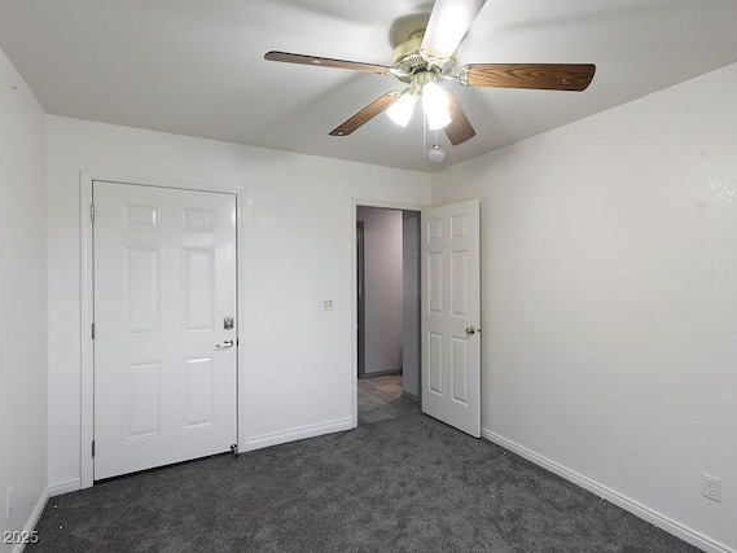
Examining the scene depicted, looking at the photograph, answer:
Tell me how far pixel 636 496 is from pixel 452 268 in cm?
197

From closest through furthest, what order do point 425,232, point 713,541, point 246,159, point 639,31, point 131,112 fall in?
point 639,31 < point 713,541 < point 131,112 < point 246,159 < point 425,232

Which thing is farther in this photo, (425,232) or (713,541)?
(425,232)

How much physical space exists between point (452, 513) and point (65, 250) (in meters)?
2.82

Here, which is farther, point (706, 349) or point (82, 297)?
point (82, 297)

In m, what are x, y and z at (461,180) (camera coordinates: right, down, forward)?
(0.83, -0.85, 3.51)

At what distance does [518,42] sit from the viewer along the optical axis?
5.52 feet

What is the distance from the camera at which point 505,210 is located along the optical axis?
3.08 meters

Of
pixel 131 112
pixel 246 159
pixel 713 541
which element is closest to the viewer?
pixel 713 541

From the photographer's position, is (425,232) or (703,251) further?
(425,232)

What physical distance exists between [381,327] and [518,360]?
255cm

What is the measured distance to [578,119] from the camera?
250 centimetres

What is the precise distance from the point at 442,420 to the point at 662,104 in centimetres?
282

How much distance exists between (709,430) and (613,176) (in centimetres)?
144

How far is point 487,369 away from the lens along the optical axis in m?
3.24

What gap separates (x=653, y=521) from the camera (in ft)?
6.92

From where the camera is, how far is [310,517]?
2232mm

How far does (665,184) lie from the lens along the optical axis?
6.87 ft

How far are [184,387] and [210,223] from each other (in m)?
1.20

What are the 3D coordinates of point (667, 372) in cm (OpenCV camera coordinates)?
(161, 51, 209)

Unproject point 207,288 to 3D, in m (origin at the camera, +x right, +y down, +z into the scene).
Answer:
(-1.18, 0.09, 2.95)

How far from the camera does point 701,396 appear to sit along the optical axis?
1957 millimetres

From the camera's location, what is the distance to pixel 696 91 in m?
1.96
